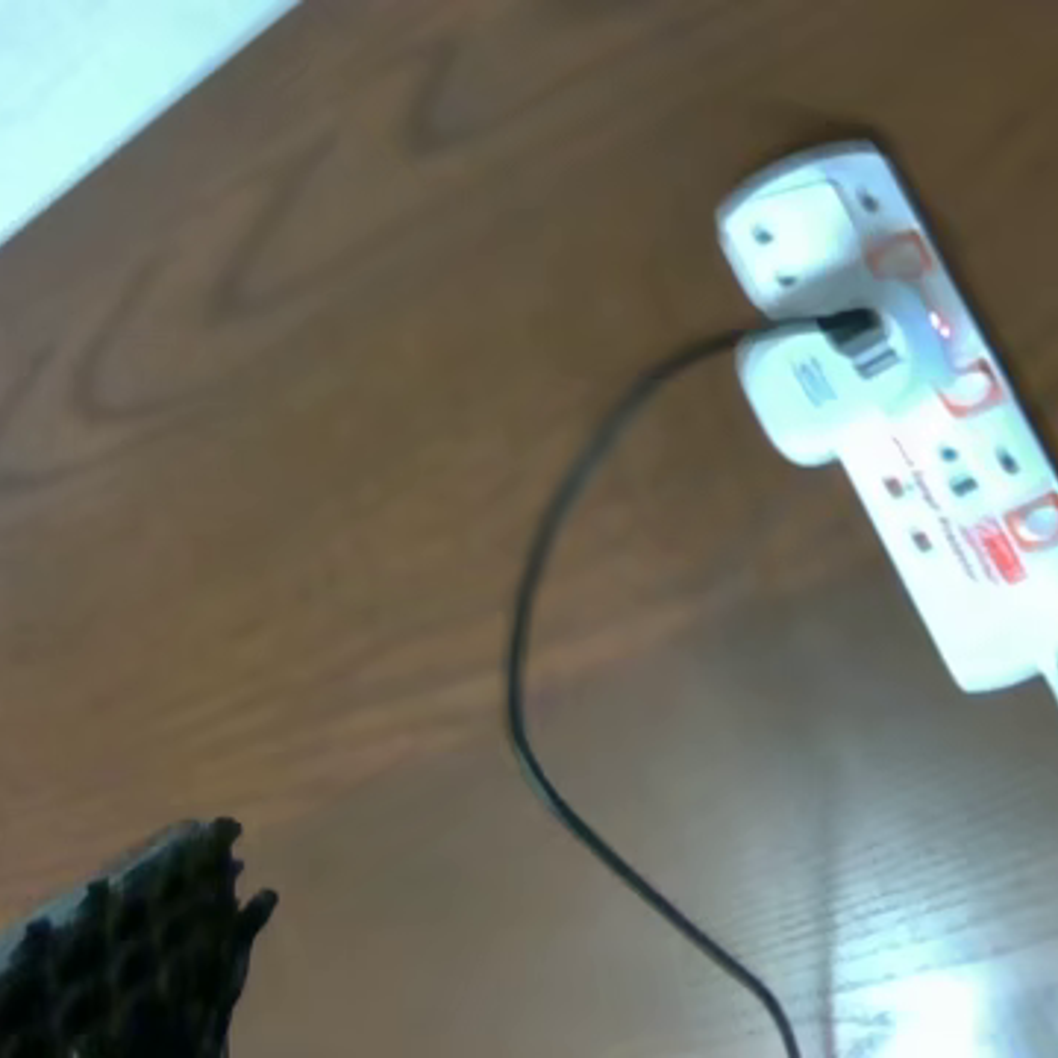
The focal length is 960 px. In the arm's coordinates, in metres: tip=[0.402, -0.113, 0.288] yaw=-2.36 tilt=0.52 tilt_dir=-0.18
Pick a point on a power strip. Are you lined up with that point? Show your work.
Power strip: at (833, 251)
Where the gripper would land: (913, 610)
Error right in the picture ≈ -0.027 m
Error up in the picture ≈ 0.134 m
Picture right, in the arm's axes = (cos(yaw), sin(yaw)) = (cos(-2.36), sin(-2.36)) = (-0.710, -0.704)
Picture up, in the arm's axes = (-sin(yaw), cos(yaw)) = (0.704, -0.710)
Move = error right * picture right + error up * picture up = -0.027 * (-0.710, -0.704) + 0.134 * (0.704, -0.710) = (0.114, -0.076) m
New position = tip + move = (0.402, -0.113) + (0.114, -0.076) = (0.516, -0.189) m
Length of the move = sqrt(0.114^2 + (-0.076)^2) = 0.137 m
Lined up (within 0.02 m)? 0.137 >= 0.02, so no
